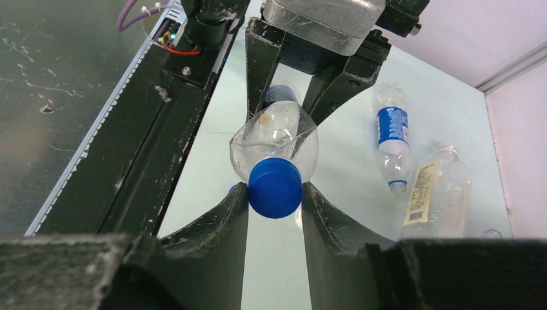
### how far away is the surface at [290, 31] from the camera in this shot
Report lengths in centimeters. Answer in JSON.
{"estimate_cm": 11.2}

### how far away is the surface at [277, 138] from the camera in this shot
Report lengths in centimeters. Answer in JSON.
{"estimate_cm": 18.6}

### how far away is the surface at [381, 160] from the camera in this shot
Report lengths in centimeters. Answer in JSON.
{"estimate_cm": 53.5}

